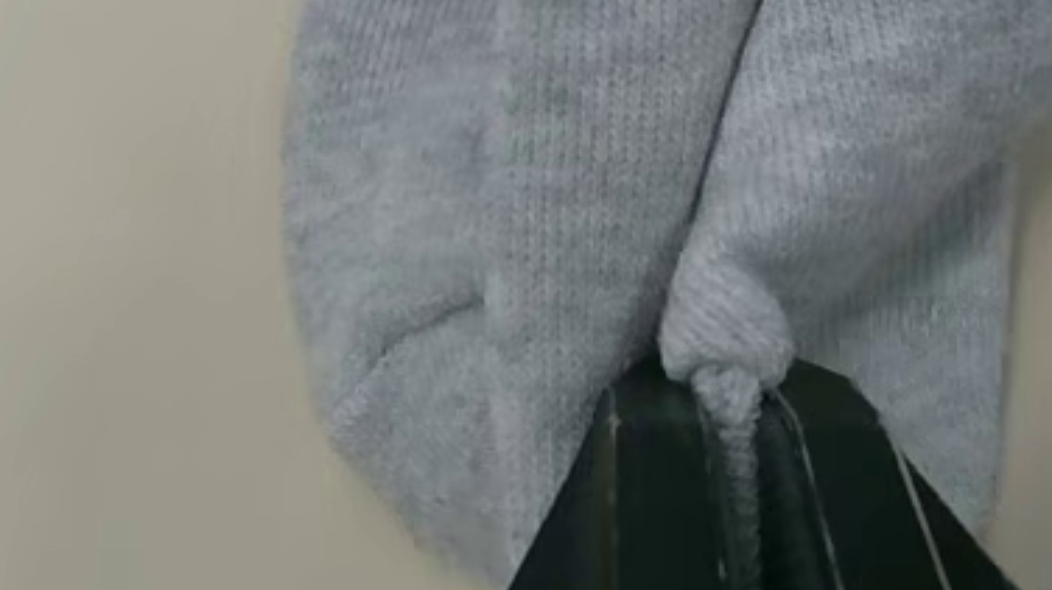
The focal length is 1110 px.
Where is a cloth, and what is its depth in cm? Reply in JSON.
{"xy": [689, 29], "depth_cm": 8.7}
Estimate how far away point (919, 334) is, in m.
0.094
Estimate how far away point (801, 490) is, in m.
0.071
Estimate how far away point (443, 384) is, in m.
0.102
